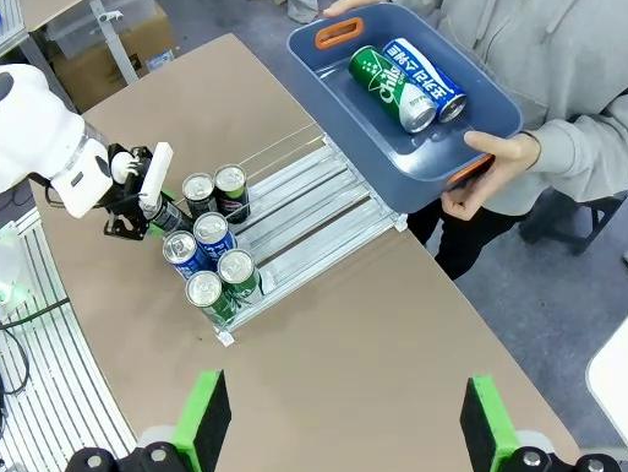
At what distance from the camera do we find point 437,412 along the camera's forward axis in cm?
64.5

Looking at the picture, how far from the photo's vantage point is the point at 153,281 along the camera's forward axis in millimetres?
754

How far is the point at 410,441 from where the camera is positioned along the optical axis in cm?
62.8

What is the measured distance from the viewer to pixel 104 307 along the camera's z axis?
73.6 centimetres

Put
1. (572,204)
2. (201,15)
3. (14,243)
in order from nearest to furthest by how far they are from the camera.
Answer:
1. (14,243)
2. (572,204)
3. (201,15)

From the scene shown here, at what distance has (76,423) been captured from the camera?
30.39 inches

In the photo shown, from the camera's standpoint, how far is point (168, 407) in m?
0.663

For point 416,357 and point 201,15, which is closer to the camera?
point 416,357

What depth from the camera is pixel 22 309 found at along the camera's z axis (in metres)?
0.871

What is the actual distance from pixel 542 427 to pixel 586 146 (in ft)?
1.519

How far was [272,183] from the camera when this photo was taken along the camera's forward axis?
81.9 cm

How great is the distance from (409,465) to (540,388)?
116.5 cm

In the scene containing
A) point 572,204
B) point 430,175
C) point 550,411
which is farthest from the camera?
point 572,204

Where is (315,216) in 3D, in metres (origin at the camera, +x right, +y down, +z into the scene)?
(0.002, -0.035, 0.787)

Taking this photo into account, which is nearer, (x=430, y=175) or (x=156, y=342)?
(x=430, y=175)

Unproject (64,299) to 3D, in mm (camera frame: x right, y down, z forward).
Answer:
(-552, 132, 855)

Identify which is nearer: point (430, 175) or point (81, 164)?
point (81, 164)

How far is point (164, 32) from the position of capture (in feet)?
6.308

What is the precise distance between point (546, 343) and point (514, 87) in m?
1.342

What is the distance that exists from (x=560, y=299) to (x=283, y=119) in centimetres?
141.7

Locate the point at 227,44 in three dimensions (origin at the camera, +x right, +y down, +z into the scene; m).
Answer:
(-0.214, -0.465, 0.991)

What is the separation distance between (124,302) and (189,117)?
0.411 m

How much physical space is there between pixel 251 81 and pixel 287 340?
570 mm
